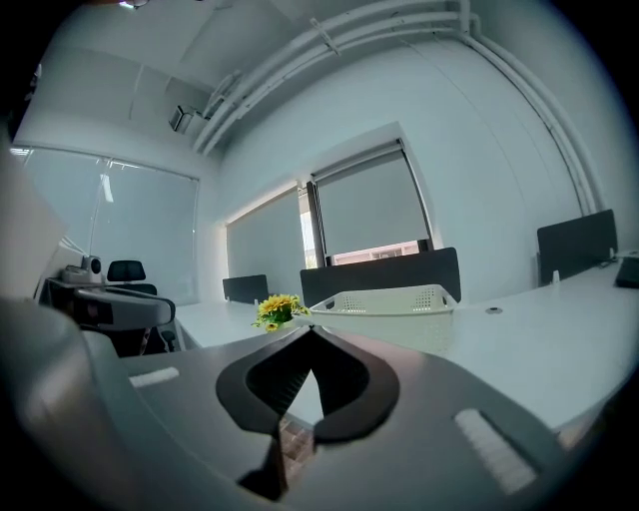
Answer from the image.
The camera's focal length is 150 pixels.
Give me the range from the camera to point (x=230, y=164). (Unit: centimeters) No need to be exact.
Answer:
Estimated at 164 cm.
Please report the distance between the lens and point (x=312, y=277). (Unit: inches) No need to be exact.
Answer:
Point (x=312, y=277) sits about 33 in away.
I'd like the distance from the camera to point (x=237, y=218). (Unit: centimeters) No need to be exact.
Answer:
It's about 168 cm away.
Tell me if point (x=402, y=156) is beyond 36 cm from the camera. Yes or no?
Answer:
Yes.
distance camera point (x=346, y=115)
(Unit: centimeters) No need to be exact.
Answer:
81 cm from the camera.
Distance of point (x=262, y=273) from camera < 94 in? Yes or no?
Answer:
Yes.
